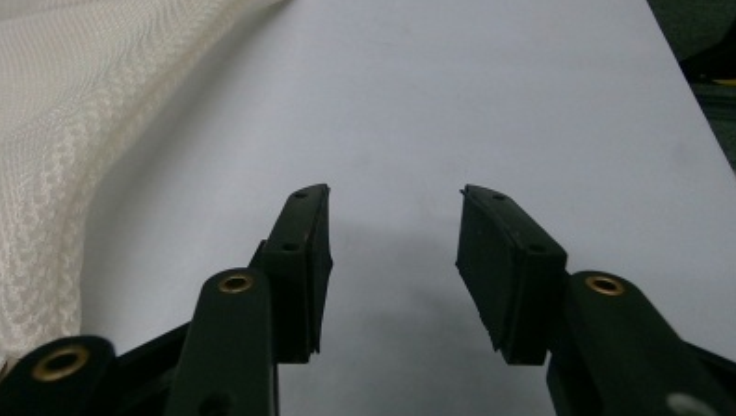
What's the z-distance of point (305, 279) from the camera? about 7.2 centimeters
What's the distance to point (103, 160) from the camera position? about 13.4 centimeters
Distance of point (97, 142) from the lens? about 13.4 centimeters
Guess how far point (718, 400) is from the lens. about 4.9 centimeters
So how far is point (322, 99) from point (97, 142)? about 9.1 centimeters
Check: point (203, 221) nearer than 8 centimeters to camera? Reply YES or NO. NO
